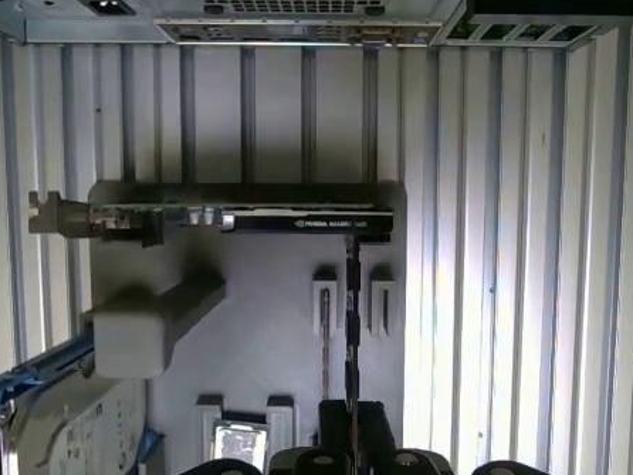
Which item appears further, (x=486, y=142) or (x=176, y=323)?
(x=486, y=142)

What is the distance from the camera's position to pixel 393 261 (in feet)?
1.18

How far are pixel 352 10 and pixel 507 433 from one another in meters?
0.28

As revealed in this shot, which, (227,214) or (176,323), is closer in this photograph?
(176,323)

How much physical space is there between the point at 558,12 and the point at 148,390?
0.32 m

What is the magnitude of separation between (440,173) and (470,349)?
0.384 feet

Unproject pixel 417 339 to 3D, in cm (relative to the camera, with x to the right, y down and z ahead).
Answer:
(6.7, 6.7, 36.9)

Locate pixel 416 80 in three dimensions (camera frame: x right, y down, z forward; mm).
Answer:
(63, -99, 355)

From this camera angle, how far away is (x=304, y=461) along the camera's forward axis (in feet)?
0.37

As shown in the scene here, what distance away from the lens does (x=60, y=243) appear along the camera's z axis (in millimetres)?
370

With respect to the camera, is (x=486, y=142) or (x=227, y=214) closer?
(x=227, y=214)

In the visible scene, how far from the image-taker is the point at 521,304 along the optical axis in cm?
36.6

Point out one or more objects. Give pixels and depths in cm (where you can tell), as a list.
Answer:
- green card [241,213]: 28.5 cm
- ram [352,326]
- grey holder [324,302]: 34.3 cm

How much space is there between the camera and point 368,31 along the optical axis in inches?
12.39

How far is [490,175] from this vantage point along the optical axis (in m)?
0.36

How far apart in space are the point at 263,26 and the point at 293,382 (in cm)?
22.0

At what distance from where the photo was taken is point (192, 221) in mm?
295

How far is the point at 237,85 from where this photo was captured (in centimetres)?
35.9
